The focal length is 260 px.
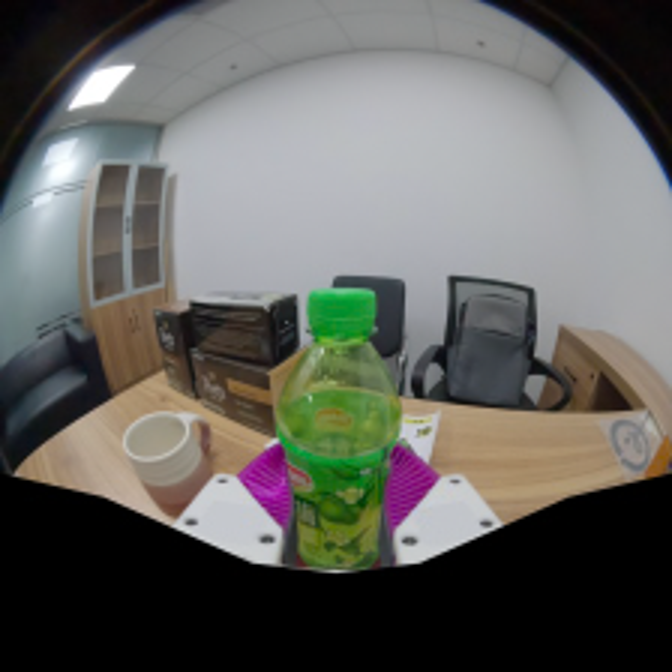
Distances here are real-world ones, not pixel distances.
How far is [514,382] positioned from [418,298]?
27.30 inches

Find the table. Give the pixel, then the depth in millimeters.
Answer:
(511, 451), 254 millimeters

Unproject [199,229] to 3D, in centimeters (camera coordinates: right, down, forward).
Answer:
(-106.7, -81.1, 170.4)

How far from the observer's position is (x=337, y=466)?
0.09 meters

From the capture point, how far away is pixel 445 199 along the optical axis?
3.666 ft

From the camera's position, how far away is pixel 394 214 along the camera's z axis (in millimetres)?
1233

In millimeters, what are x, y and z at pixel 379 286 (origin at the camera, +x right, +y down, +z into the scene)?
(193, -221, 1186)

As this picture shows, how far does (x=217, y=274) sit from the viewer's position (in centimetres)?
174.4

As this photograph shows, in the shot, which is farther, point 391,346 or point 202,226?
point 202,226

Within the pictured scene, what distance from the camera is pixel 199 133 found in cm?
146.6

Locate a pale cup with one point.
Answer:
(163, 454)

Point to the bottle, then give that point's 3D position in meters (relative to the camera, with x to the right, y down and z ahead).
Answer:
[337, 421], at (0.000, 0.029, 0.085)

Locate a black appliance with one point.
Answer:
(226, 346)

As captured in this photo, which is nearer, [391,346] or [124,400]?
[124,400]

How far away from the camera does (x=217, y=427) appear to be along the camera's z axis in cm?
31.4

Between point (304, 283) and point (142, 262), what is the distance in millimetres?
1458

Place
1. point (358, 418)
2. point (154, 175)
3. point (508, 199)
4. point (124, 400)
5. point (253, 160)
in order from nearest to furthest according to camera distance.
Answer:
1. point (358, 418)
2. point (124, 400)
3. point (508, 199)
4. point (253, 160)
5. point (154, 175)

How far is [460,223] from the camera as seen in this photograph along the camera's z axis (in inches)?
44.42

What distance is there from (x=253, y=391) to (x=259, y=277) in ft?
4.79

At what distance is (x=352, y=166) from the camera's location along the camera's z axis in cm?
122.1

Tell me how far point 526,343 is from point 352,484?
97.8cm
